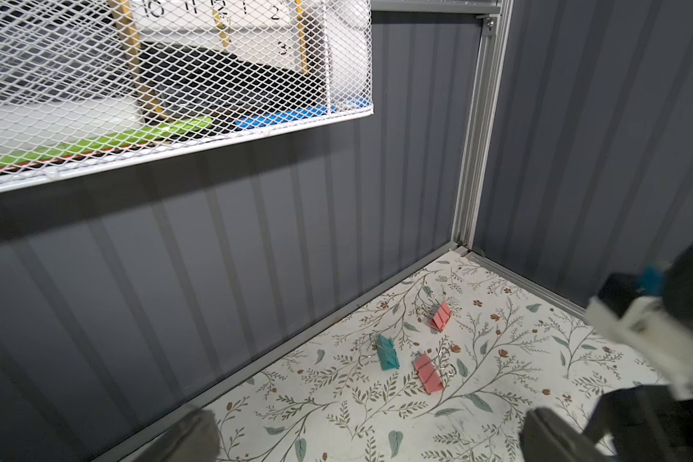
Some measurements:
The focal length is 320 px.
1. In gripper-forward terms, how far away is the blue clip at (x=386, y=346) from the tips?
32.4cm
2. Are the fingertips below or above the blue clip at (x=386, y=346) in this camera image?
Below
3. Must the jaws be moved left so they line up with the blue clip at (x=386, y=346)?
No
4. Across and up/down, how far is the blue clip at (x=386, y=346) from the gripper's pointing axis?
3.4cm right, 28.3cm down
